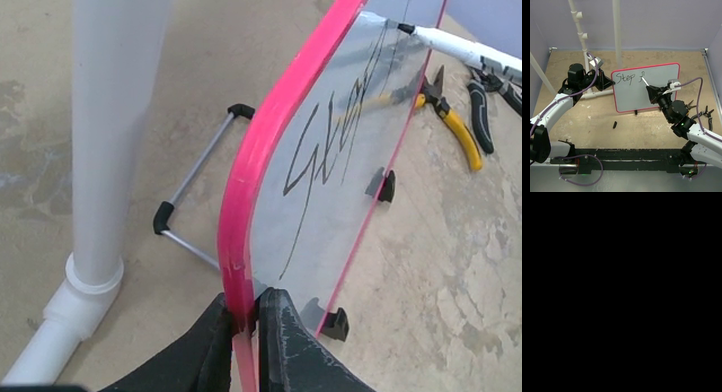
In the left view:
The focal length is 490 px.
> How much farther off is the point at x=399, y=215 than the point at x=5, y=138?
10.1 centimeters.
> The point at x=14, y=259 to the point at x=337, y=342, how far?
24.8 centimeters.
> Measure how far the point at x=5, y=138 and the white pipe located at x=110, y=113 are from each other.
24.6 centimeters.
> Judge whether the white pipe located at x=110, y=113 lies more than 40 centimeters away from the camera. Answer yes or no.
No.
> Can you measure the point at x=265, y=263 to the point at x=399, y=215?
36.4 centimeters.
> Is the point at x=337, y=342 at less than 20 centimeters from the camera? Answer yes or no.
No.
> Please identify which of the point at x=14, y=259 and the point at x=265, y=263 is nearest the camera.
The point at x=265, y=263.
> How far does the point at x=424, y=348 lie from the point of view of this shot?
41.2 centimeters.
